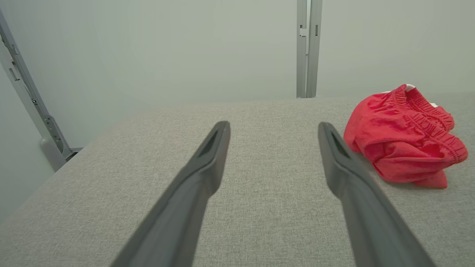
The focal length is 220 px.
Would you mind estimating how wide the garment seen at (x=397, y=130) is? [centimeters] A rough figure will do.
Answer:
13cm
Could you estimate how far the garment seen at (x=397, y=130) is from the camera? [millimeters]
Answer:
269mm
